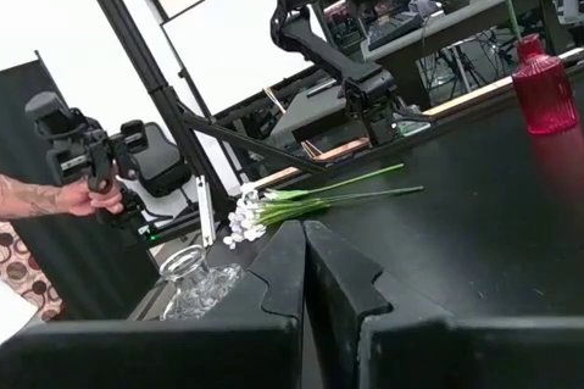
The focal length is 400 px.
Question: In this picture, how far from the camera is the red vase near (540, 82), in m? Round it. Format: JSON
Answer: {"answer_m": 0.50}

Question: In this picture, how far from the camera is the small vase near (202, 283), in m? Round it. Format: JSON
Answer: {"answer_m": 0.36}

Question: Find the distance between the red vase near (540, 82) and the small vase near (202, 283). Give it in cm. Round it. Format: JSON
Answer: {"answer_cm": 48}

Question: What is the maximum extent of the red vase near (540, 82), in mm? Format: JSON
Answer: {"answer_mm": 129}

